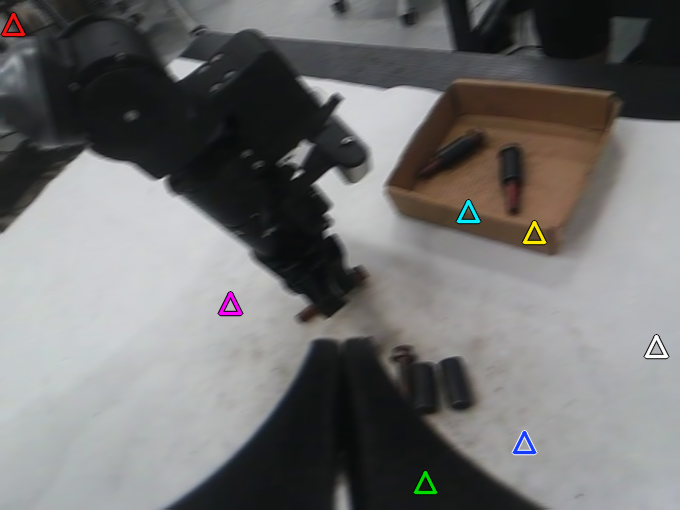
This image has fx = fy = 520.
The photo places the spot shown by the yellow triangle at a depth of 410 mm.
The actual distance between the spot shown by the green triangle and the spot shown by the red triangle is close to 2152 mm.
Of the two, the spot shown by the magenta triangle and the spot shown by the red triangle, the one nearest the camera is the spot shown by the magenta triangle.
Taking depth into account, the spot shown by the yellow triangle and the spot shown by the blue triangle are 155 mm apart.
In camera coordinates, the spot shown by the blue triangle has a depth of 356 mm.
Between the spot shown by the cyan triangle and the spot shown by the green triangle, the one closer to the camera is the spot shown by the green triangle.
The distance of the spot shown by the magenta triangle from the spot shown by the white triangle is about 362 mm.
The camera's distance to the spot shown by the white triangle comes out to 362 mm.
